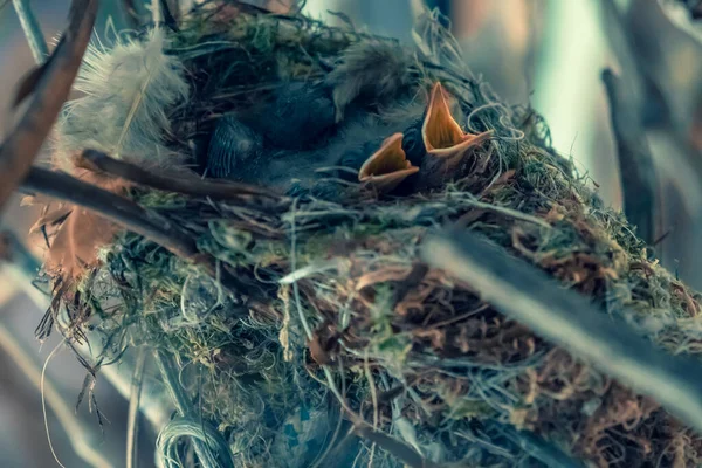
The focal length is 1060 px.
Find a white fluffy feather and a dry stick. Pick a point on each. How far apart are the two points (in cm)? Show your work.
White fluffy feather: pixel (123, 103), depth: about 31.1 cm
Dry stick: pixel (128, 219), depth: about 25.3 cm
Gap across the image: about 3.7 cm
Depth gap = 31.1 - 25.3 = 5.8 cm
Distance = sqrt(gap across the image^2 + depth gap^2) = sqrt(3.7^2 + 5.8^2) = 6.9 cm
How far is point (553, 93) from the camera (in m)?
0.40
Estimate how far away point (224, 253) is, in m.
0.26
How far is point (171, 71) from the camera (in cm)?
32.1
